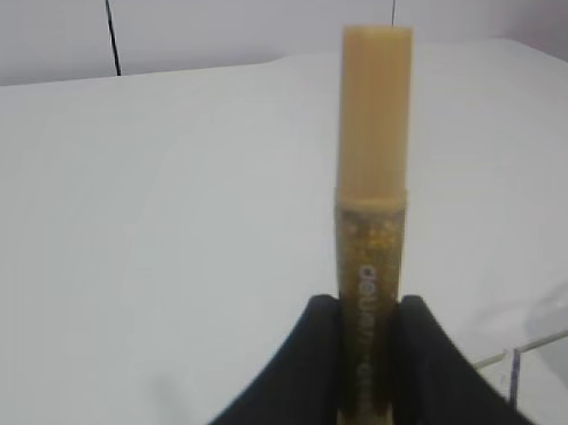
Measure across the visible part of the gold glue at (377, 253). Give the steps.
Physical span ≈ 1.2 cm
Opposite edges: (336, 252), (402, 255)
Span in pixels = √((402 - 336)² + (255 - 252)²) = 66 px
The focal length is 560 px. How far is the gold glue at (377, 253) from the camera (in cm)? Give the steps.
Distance = focal length × physical span / span in pixels = 560 × 1.2 / 66 = 10.2 cm
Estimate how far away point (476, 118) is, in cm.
65.6
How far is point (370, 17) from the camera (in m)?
0.854
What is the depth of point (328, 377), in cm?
9.0
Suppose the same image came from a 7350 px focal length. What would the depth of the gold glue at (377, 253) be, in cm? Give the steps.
Distance = focal length × physical span / span in pixels = 7350 × 1.2 / 66 = 133.6 cm
